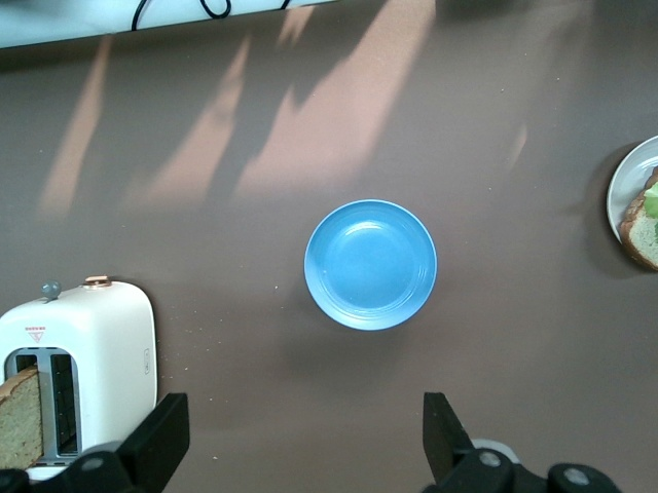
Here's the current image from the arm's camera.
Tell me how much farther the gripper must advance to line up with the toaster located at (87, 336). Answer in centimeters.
30.6 centimeters in the pointing direction.
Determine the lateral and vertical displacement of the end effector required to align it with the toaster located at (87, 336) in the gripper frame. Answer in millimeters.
To center the toaster located at (87, 336) on the tool axis, the gripper moves 285 millimeters left and 68 millimeters down.
